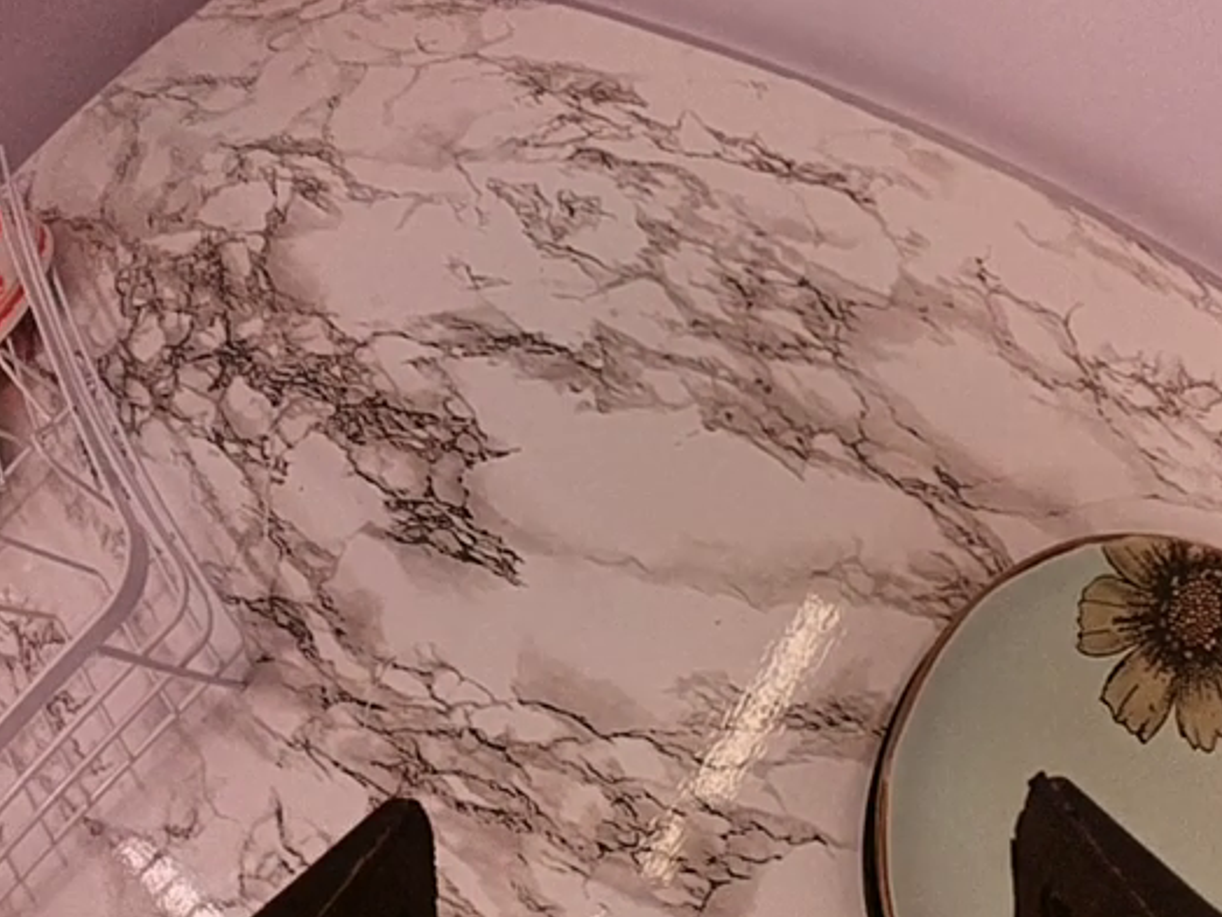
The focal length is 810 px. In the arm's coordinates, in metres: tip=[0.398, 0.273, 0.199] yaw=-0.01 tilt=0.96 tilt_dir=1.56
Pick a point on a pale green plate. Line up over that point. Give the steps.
Pale green plate: at (1132, 666)
Spot straight below the gripper: (711, 845)
Error right in the picture ≈ 0.151 m
Error up in the picture ≈ 0.050 m
Picture right, in the arm's axes = (cos(yaw), sin(yaw)) = (cos(-0.01), sin(-0.01)) = (1.000, -0.010)
Picture up, in the arm's axes = (-sin(yaw), cos(yaw)) = (0.010, 1.000)
Move = error right · picture right + error up · picture up = 0.151 · (1.000, -0.010) + 0.050 · (0.010, 1.000) = (0.151, 0.048) m
Target = tip + move = (0.398, 0.273) + (0.151, 0.048) = (0.549, 0.321) m
Length of the move = √(0.151² + 0.048²) = 0.158 m
Already lined up (within 0.02 m)? 0.158 ≥ 0.02, so no
